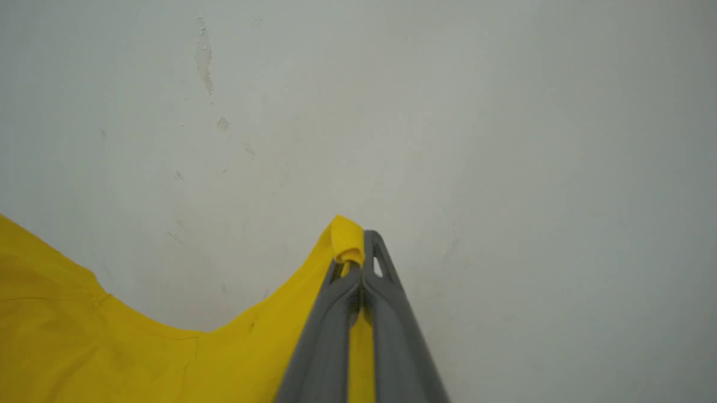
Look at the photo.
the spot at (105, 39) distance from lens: 36.6 centimetres
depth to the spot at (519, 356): 41.6 centimetres
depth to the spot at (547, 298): 39.0 centimetres
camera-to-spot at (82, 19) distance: 36.2 centimetres
